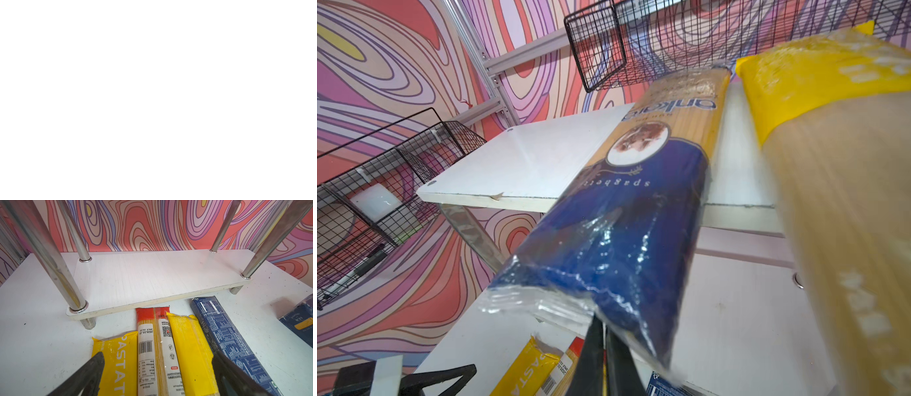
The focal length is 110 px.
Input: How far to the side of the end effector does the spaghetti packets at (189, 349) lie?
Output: right 0.065 m
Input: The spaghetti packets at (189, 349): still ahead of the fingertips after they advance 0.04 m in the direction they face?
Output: yes
